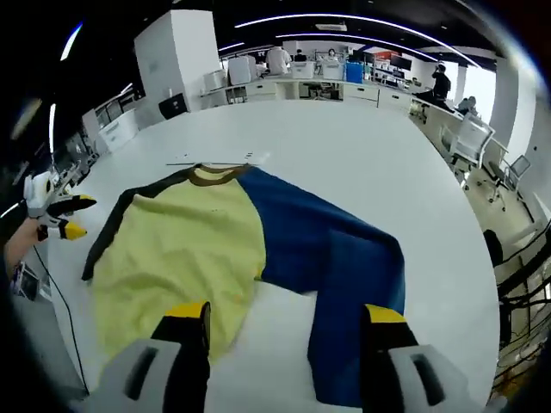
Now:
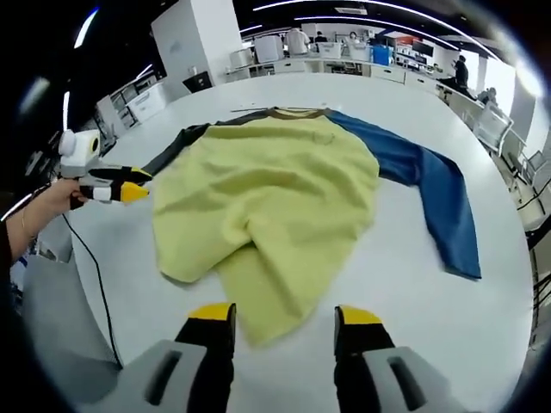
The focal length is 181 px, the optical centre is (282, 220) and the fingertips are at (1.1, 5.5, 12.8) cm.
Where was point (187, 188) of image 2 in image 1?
[113, 272]
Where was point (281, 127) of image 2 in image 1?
[181, 206]
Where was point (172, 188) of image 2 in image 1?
[104, 269]
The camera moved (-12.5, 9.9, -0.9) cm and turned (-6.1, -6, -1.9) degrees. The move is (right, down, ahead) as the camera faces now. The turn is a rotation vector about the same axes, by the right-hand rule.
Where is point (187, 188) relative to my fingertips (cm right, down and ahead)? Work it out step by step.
Same point in image 1: (113, 272)
Lens distortion: too large to triangulate
Depth ≈ 23.8 cm
Right of the camera ≈ -14.1 cm
Down from the camera ≈ -4.7 cm
Offset = (right, down, depth) - fingertips = (-14.1, -4.7, 23.8) - (1.1, 5.5, 12.8) = (-15.2, -10.2, 11.0) cm
Between the fingers? no
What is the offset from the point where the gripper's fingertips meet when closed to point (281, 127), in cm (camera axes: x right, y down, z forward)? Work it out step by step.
Same point in image 1: (181, 206)
Lens distortion: too large to triangulate
Depth ≈ 28.1 cm
Right of the camera ≈ -0.3 cm
Down from the camera ≈ -15.9 cm
Offset = (right, down, depth) - fingertips = (-0.3, -15.9, 28.1) - (1.1, 5.5, 12.8) = (-1.4, -21.4, 15.3) cm
Between the fingers? no
